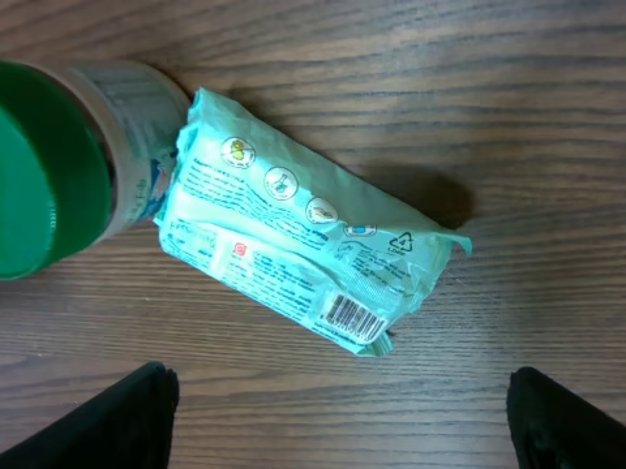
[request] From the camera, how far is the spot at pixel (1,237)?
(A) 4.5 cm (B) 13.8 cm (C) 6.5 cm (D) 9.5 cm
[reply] B
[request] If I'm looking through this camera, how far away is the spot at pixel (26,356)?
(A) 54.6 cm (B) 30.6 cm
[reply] B
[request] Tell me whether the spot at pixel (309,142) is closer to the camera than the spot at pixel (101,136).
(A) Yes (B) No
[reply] B
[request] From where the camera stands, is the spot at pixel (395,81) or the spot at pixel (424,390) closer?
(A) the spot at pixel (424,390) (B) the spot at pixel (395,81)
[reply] B
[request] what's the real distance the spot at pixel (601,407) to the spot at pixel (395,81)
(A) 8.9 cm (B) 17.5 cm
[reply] B
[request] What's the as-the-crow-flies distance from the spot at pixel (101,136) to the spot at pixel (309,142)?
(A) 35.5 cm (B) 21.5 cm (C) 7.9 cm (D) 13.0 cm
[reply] C
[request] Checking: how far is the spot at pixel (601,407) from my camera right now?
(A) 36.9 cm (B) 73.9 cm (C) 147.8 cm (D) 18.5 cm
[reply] D
